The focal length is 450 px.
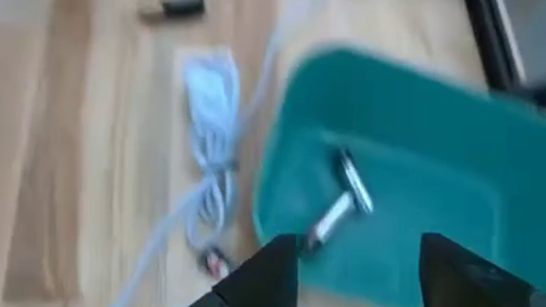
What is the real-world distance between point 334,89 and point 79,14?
0.648 ft

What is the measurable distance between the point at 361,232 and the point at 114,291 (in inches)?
6.37

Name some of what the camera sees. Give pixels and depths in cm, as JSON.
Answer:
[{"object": "teal bin", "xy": [516, 189], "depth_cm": 31.9}]

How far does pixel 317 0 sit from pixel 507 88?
18.0 cm

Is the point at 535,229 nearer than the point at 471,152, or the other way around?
the point at 535,229

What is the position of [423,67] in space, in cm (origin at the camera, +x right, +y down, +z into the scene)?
(13.1, -7.5, 38.4)

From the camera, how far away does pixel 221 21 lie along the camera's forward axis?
36.7 cm

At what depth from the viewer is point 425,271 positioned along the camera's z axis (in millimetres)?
93

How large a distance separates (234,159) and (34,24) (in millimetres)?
178

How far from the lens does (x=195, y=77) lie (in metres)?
0.321

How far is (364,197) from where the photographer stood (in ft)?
1.013

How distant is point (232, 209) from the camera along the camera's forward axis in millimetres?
299

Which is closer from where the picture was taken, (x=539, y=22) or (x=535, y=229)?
(x=535, y=229)

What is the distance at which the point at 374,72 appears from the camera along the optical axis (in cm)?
28.8

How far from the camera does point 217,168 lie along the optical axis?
0.291 metres

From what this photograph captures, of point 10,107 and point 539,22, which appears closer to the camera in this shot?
point 10,107

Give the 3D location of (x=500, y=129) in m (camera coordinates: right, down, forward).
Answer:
(0.157, -0.016, 0.297)

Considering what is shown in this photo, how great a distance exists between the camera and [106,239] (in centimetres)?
28.2
